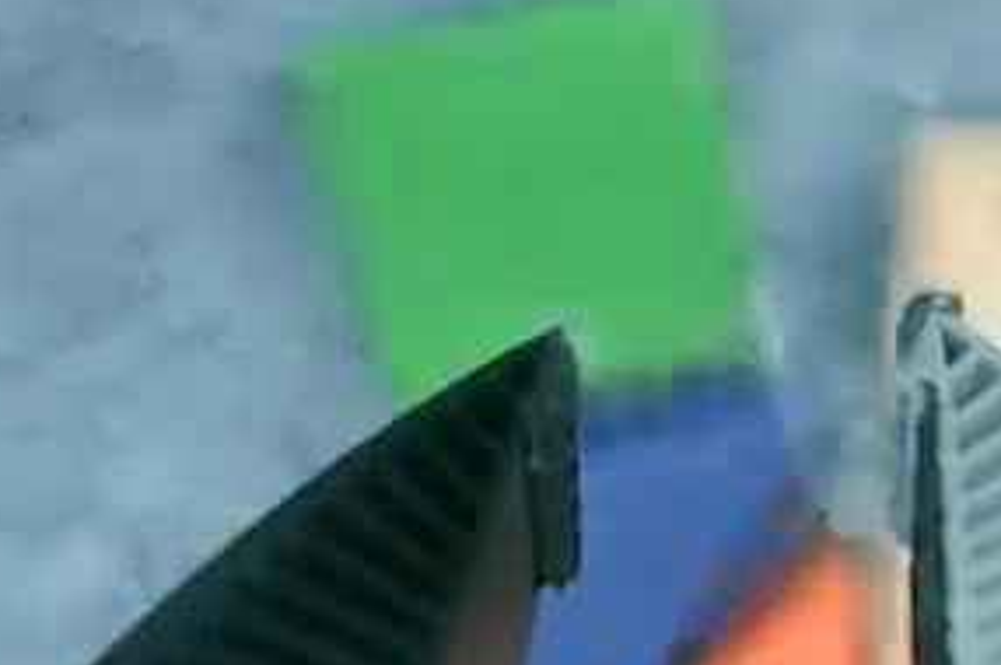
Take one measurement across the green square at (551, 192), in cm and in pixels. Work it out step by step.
True size: about 3.5 cm
Opposite edges: (348, 229), (730, 161)
Apparent size = sqrt((730 - 348)^2 + (229 - 161)^2) = 388 px
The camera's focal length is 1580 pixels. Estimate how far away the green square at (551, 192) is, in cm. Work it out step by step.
Distance from the camera = focal length * true size / apparent size = 1580 * 3.5 / 388 = 14.3 cm
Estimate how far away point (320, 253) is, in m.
0.150
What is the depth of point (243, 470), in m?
0.157
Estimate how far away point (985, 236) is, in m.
0.139
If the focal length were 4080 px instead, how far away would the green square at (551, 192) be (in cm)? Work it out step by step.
Distance from the camera = focal length * true size / apparent size = 4080 * 3.5 / 388 = 36.8 cm
